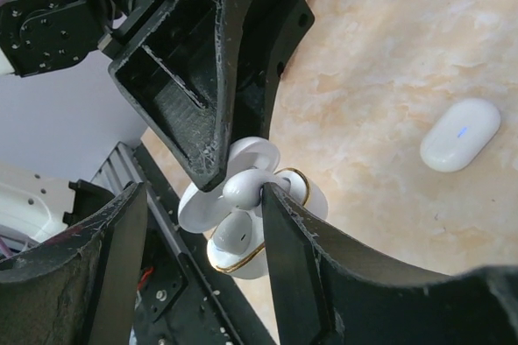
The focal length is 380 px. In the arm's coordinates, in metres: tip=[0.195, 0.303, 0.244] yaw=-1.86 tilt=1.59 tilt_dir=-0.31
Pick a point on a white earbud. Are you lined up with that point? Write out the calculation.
White earbud: pixel (241, 191)
Where the gripper would land if lowered vertically: (210, 193)
Offset right in the image ≈ 0.012 m
Offset up in the image ≈ -0.002 m
Image right, in the arm's axes = (cos(yaw), sin(yaw)) = (cos(-1.86), sin(-1.86)) = (-0.285, -0.958)
Image up, in the arm's axes = (-sin(yaw), cos(yaw)) = (0.958, -0.285)
Move = offset right * image right + offset up * image up = 0.012 * (-0.285, -0.958) + (-0.002) * (0.958, -0.285) = (-0.005, -0.011) m
Target = tip + move = (0.195, 0.303) + (-0.005, -0.011) = (0.190, 0.292) m
Distance to move = sqrt((-0.005)^2 + (-0.011)^2) = 0.012 m
Lined up (within 0.02 m)? 0.012 < 0.02, so yes
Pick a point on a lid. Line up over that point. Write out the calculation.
Lid: pixel (254, 152)
Where the gripper would land if lowered vertically: (210, 193)
Offset right in the image ≈ 0.019 m
Offset up in the image ≈ 0.015 m
Image right, in the arm's axes = (cos(yaw), sin(yaw)) = (cos(-1.86), sin(-1.86)) = (-0.285, -0.958)
Image up, in the arm's axes = (-sin(yaw), cos(yaw)) = (0.958, -0.285)
Move = offset right * image right + offset up * image up = 0.019 * (-0.285, -0.958) + 0.015 * (0.958, -0.285) = (0.009, -0.022) m
Target = tip + move = (0.195, 0.303) + (0.009, -0.022) = (0.204, 0.281) m
Distance to move = sqrt(0.009^2 + (-0.022)^2) = 0.024 m
Lined up already (within 0.02 m)? 0.024 >= 0.02, so no
